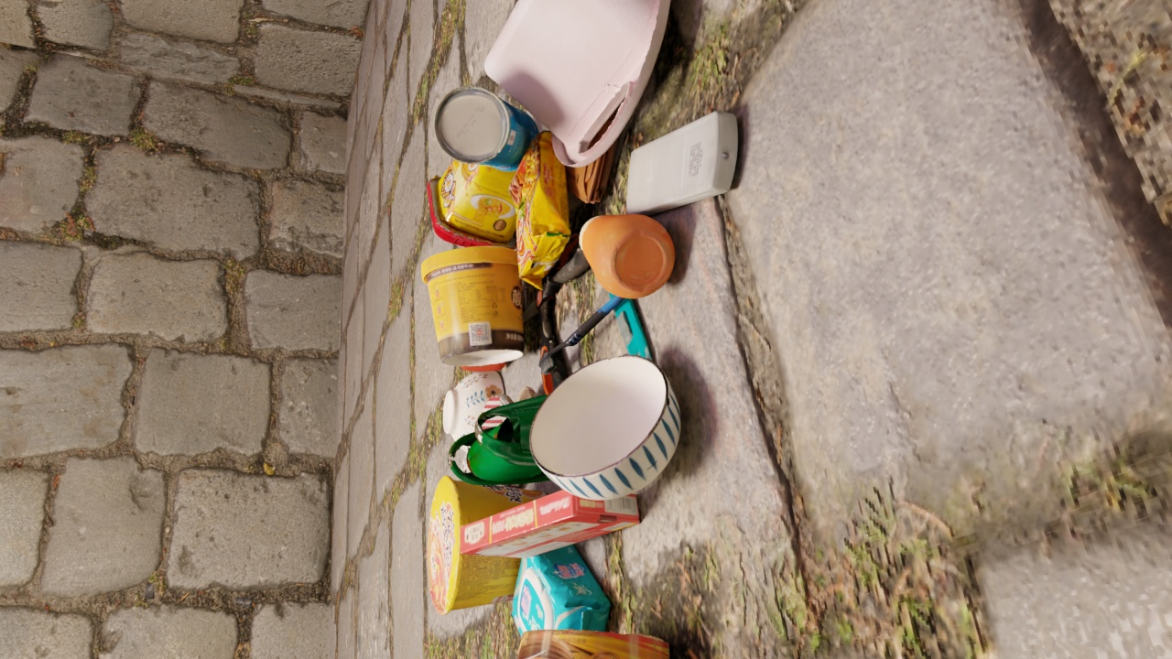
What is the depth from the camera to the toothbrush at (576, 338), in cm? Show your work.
Opposite edges: (540, 368), (617, 296)
Actual span across the view ≈ 9.7 cm
Span in the image = sqrt((617 - 540)^2 + (368 - 296)^2) = 105 px
Focal length ≈ 840 px
Depth = focal length * actual span / span in the image = 840 * 9.7 / 105 = 77.6 cm
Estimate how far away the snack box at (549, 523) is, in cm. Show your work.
Opposite edges: (460, 548), (636, 496)
Actual span across the view ≈ 15.6 cm
Span in the image = sqrt((636 - 460)^2 + (548 - 496)^2) = 184 px
Depth = focal length * actual span / span in the image = 840 * 15.6 / 184 = 71.2 cm
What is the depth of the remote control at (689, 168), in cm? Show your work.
Opposite edges: (626, 182), (738, 148)
Actual span across the view ≈ 9.0 cm
Span in the image = sqrt((738 - 626)^2 + (182 - 148)^2) = 117 px
Depth = focal length * actual span / span in the image = 840 * 9.0 / 117 = 64.6 cm
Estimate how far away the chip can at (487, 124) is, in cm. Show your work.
Opposite edges: (438, 106), (523, 156)
Actual span across the view ≈ 9.9 cm
Span in the image = sqrt((523 - 438)^2 + (156 - 106)^2) = 99 px
Depth = focal length * actual span / span in the image = 840 * 9.9 / 99 = 84.0 cm
